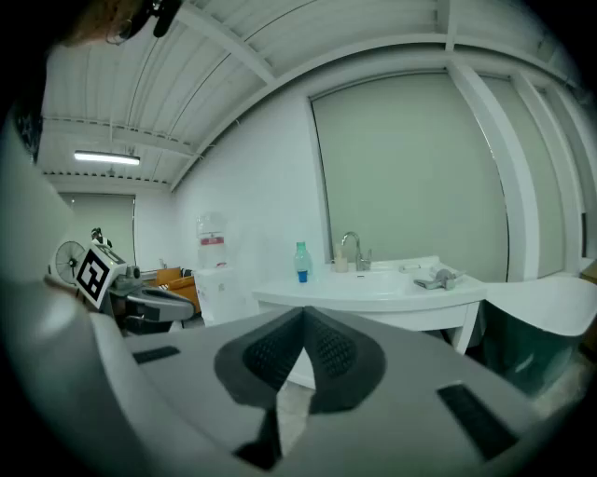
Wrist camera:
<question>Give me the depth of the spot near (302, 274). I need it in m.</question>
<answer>around 0.82 m</answer>
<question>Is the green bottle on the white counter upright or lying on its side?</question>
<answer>Upright</answer>
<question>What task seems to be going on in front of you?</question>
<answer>The gripper seems to be facing a sink counter, perhaps to handle something there, but no clear task is under way yet.</answer>
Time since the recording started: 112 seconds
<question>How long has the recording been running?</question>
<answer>112 seconds</answer>
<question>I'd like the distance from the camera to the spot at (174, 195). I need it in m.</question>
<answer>around 3.07 m</answer>
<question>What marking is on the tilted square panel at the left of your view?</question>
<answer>It has a black and white blocky marker pattern, like a fiducial tag.</answer>
